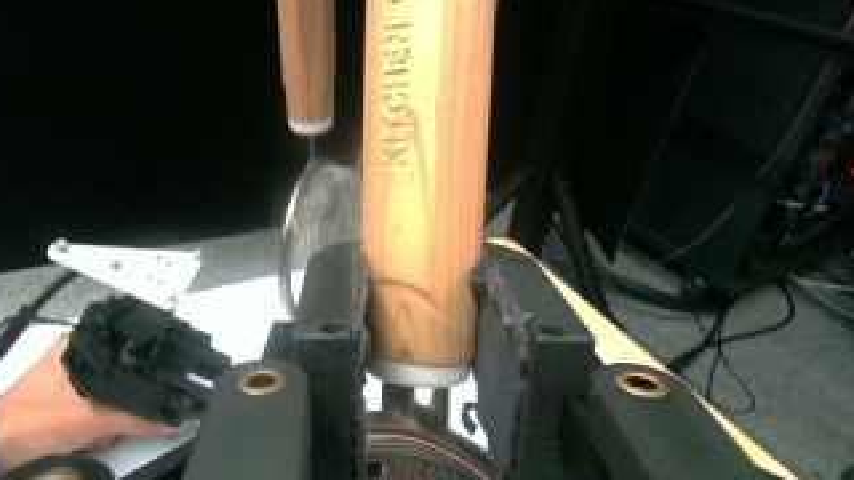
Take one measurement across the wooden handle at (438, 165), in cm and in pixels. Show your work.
Physical span ~ 2.0 cm
Endpoints: (363, 163), (483, 167)
Span in the image = sqrt((483 - 363)**2 + (167 - 163)**2) = 120 px
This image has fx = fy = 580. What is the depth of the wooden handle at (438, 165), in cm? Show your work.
Distance from the camera = focal length * physical span / span in the image = 580 * 2.0 / 120 = 9.7 cm
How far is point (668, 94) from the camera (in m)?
1.305
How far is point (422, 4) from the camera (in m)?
0.092
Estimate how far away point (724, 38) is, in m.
1.301
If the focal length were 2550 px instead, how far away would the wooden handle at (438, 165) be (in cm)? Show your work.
Distance from the camera = focal length * physical span / span in the image = 2550 * 2.0 / 120 = 42.5 cm
